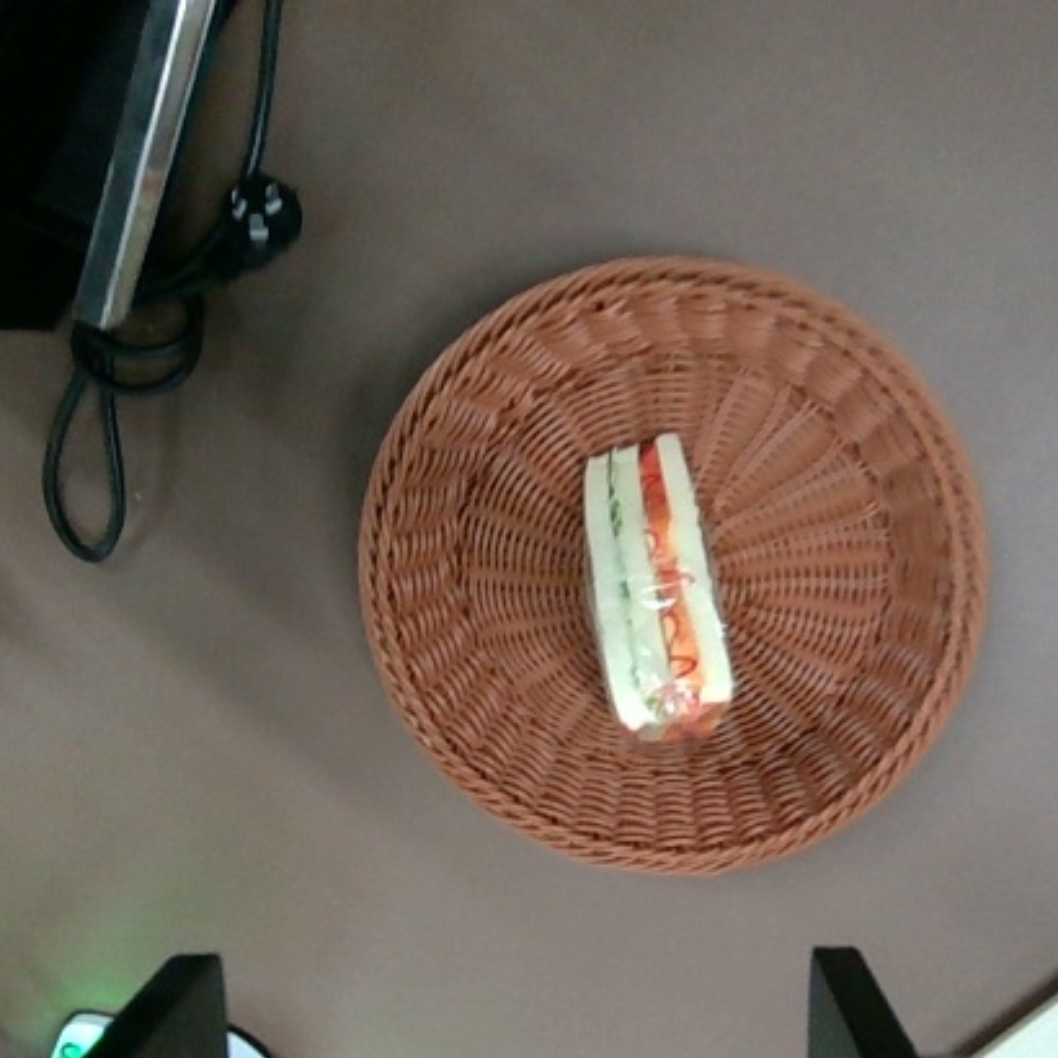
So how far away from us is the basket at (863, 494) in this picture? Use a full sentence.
From where the picture was taken, the basket at (863, 494) is about 49 cm away.
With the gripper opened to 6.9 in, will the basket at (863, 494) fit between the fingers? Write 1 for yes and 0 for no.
0
